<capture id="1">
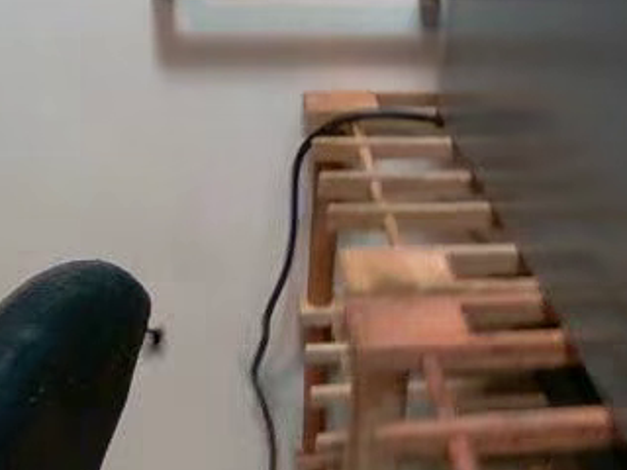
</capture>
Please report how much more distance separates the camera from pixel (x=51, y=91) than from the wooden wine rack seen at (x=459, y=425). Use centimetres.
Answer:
20.4 cm.
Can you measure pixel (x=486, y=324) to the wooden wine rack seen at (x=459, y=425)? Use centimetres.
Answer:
8.4 cm.
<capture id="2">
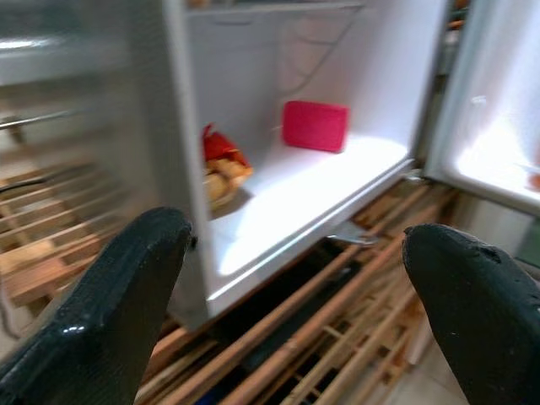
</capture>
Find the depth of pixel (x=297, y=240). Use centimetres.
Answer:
34.1 cm.
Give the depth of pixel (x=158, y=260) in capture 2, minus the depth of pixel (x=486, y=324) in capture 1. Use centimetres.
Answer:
-32.1 cm.
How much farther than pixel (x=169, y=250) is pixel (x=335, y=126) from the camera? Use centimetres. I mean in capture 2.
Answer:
40.3 cm.
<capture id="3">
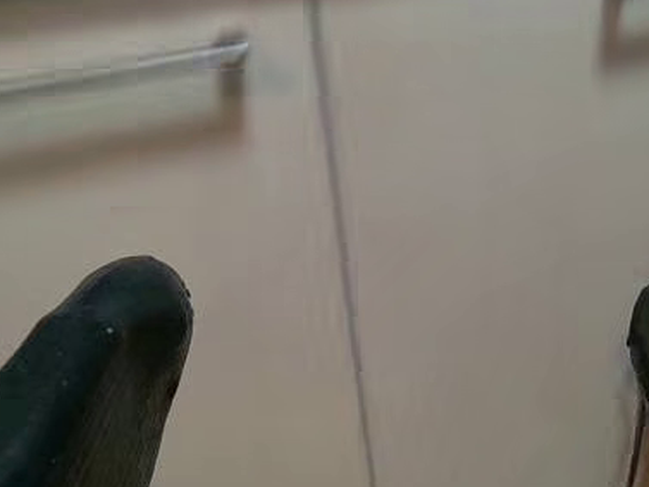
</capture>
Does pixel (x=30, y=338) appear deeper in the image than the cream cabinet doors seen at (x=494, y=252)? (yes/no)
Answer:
No.
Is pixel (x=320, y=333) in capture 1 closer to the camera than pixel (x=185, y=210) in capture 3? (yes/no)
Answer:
No.
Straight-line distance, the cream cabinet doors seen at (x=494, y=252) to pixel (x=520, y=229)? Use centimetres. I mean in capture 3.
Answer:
2.4 cm.
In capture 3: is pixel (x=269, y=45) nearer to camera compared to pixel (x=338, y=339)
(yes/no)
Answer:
Yes.
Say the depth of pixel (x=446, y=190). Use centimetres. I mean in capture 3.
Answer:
46.1 cm.
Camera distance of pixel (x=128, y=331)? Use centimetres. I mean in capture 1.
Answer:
9.9 cm.
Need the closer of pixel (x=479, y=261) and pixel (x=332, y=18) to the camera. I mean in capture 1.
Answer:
Pixel (x=479, y=261).
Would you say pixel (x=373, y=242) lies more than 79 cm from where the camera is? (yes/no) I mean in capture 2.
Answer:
No.
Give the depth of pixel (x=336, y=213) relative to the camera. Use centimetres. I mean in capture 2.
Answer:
38.6 cm.
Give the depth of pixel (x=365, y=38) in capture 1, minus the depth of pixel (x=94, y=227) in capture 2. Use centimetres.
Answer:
17.5 cm.
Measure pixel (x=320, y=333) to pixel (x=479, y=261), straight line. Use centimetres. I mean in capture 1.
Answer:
22.4 cm.
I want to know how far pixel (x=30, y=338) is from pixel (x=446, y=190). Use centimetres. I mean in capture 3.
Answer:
40.2 cm.
